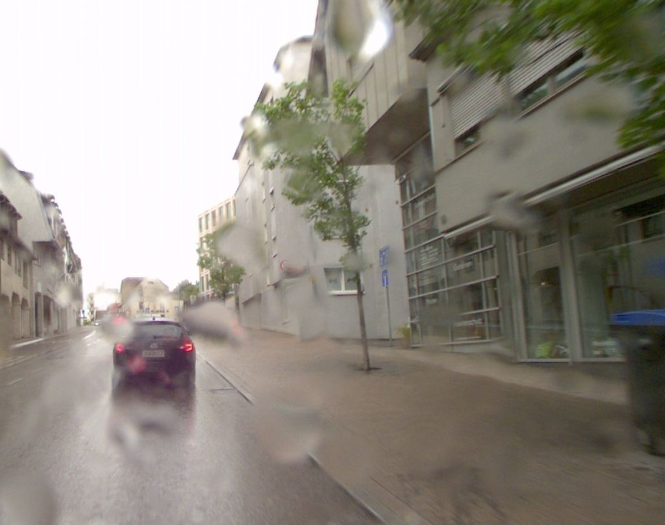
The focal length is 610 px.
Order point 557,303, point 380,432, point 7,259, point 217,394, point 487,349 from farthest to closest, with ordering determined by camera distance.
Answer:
point 7,259 > point 487,349 > point 557,303 > point 217,394 > point 380,432

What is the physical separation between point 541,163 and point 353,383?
185 inches

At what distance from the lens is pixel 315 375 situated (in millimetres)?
13425

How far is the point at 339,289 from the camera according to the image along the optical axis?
31.1 meters

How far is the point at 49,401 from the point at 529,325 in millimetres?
9719

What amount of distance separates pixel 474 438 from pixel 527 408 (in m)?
2.02

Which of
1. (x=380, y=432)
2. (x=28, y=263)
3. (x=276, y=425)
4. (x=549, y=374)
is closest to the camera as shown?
(x=380, y=432)

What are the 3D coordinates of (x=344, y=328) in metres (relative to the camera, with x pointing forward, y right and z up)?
(30.71, 0.33, -3.16)

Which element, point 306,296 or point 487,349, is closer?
point 487,349

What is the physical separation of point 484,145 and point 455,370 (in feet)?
14.1

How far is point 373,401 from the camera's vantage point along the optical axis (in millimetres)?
9898

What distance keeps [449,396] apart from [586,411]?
6.35ft

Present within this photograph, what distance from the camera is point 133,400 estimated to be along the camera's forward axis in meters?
11.2

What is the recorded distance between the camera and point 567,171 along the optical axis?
10.6 meters

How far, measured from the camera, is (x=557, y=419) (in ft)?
27.3

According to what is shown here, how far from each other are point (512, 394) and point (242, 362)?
31.8 feet

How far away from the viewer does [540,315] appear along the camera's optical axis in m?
14.1

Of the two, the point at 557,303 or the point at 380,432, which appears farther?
the point at 557,303

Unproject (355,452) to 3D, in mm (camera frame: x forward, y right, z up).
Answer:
(6537, 194, -1932)

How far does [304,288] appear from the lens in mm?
31772

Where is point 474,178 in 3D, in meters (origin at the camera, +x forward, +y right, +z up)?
(12.96, 2.43, 1.51)

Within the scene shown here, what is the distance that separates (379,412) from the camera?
8.93 meters

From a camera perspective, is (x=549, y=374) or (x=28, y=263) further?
(x=28, y=263)
